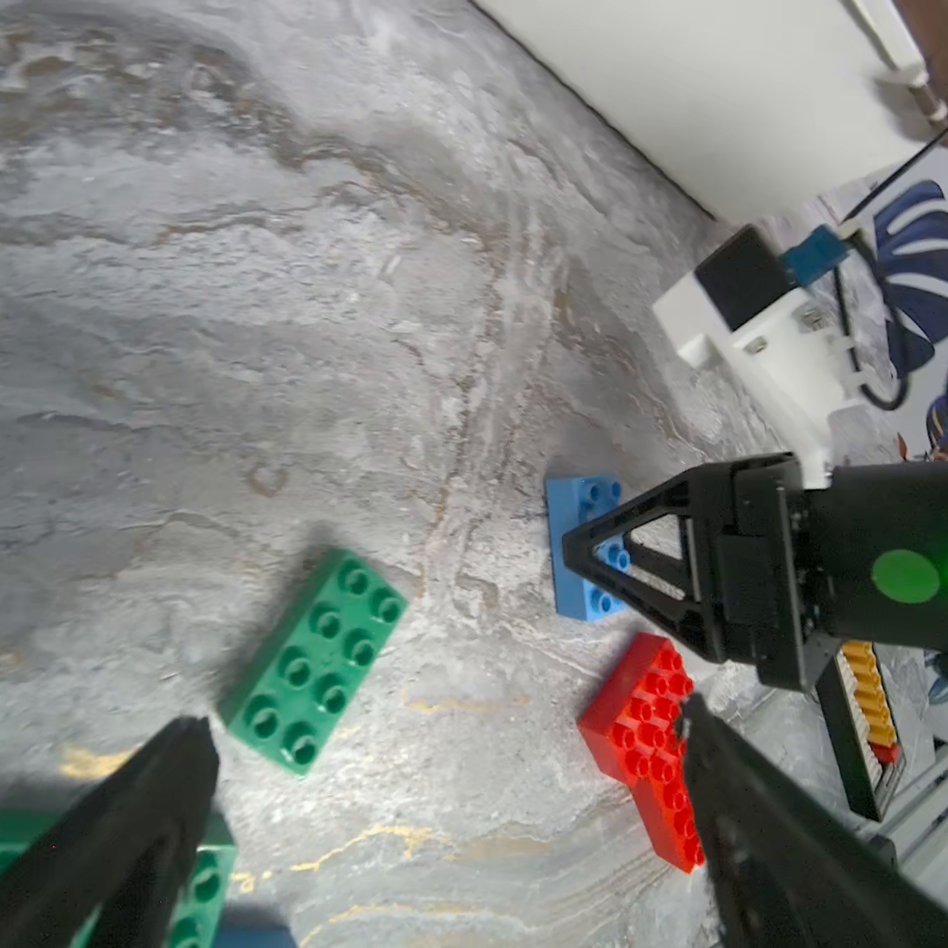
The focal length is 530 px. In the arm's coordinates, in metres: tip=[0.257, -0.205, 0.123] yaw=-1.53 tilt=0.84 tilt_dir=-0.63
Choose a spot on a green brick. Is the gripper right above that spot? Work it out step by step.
Green brick: pixel (317, 660)
Where the gripper would land: (282, 654)
Gap right in the picture ≈ 0.012 m
Gap up in the picture ≈ -0.003 m
Picture right, in the arm's axes = (cos(yaw), sin(yaw)) = (cos(-1.53), sin(-1.53)) = (0.041, -0.999)
Picture up, in the arm's axes = (-sin(yaw), cos(yaw)) = (0.999, 0.041)
Move = gap right · picture right + gap up · picture up = 0.012 · (0.041, -0.999) + (-0.003) · (0.999, 0.041) = (-0.003, -0.012) m
New position = tip + move = (0.257, -0.205) + (-0.003, -0.012) = (0.254, -0.217) m
Distance to move = √((-0.003)² + (-0.012)²) = 0.012 m
Lined up (within 0.02 m)? 0.012 < 0.02, so yes
